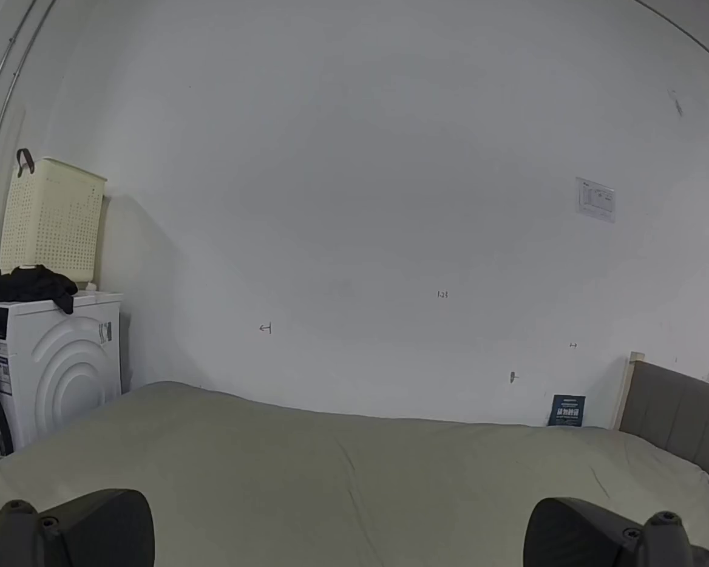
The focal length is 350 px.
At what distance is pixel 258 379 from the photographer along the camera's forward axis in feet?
4.084

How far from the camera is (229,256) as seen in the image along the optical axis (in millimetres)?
1267

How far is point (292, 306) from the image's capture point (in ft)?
4.121

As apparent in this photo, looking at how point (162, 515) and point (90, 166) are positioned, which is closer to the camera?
point (162, 515)

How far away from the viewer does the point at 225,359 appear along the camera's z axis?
125.1 centimetres

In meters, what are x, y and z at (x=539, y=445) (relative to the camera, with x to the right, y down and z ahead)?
(0.634, 0.523, 0.964)

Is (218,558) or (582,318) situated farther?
(582,318)

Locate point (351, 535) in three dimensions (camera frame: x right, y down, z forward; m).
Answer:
(-0.003, 0.445, 0.499)

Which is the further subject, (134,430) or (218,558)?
(134,430)

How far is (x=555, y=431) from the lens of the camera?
109.8 centimetres

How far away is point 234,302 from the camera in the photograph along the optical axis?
1.260m

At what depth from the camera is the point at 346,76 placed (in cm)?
128.1

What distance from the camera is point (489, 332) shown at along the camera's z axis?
1.247 metres

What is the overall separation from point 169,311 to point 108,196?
63.6 cm

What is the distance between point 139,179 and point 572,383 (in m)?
2.054

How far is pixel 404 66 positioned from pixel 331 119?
1.333 feet

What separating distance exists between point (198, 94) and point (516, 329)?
1650 mm
